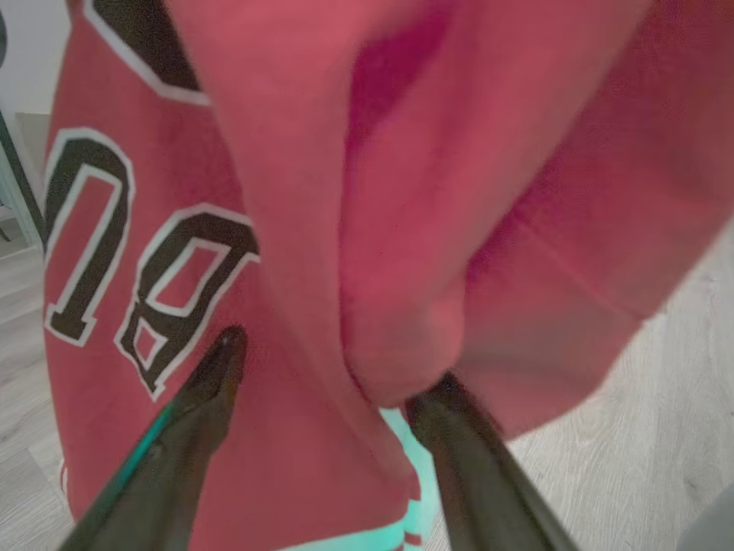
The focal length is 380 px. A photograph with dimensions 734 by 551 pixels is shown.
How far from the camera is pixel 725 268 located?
4.739 ft

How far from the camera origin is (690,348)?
1.025 meters

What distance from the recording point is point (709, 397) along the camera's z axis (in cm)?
87.9

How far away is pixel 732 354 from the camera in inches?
39.98

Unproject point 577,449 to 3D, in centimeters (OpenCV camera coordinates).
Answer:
(37.5, 31.3, 73.4)

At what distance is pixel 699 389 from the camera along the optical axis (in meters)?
0.897

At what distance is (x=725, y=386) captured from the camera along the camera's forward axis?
0.914 metres

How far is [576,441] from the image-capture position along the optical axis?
749mm

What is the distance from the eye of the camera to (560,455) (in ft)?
2.354

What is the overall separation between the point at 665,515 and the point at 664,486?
59 millimetres

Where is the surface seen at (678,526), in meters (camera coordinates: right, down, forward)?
(0.466, 0.378, 0.616)

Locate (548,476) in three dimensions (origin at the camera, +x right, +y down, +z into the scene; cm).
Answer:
(30.1, 33.7, 67.9)

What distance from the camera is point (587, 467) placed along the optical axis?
2.309 feet
